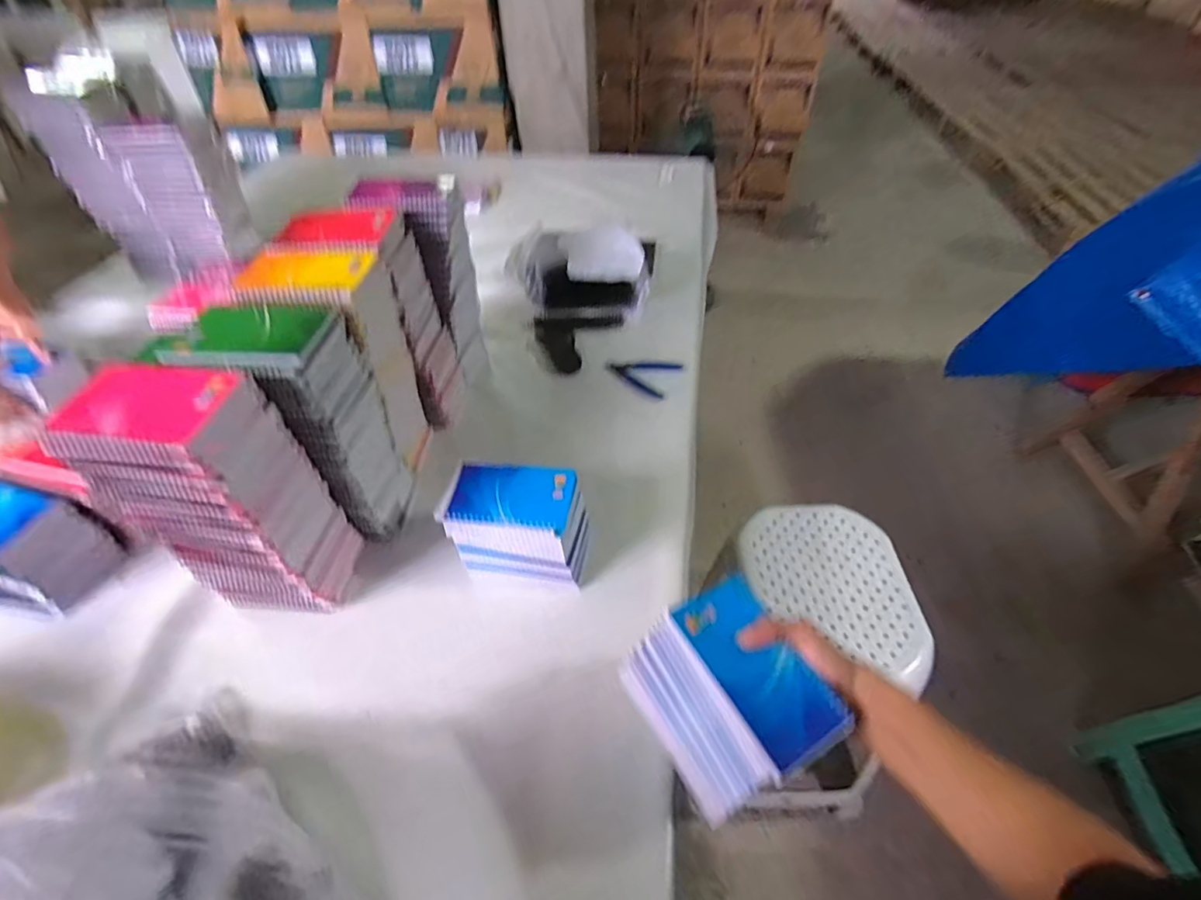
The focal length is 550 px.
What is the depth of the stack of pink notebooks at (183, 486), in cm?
52.4
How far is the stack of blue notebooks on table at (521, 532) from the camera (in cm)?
62.4
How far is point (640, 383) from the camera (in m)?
0.866
